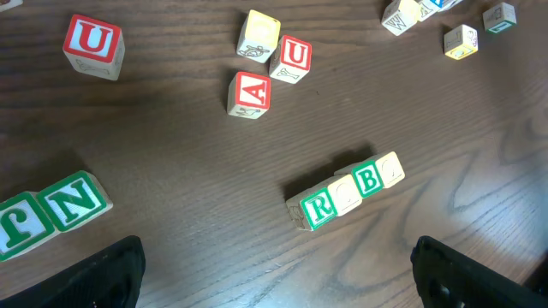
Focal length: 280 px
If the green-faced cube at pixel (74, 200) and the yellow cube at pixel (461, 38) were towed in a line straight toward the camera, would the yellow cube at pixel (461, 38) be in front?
no

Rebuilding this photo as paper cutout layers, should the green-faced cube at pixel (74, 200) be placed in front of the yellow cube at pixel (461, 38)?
yes

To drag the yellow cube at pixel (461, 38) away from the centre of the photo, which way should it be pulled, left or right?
right

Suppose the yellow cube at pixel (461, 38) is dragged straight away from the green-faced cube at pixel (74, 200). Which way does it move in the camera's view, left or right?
right

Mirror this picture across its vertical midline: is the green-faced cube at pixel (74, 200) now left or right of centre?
right

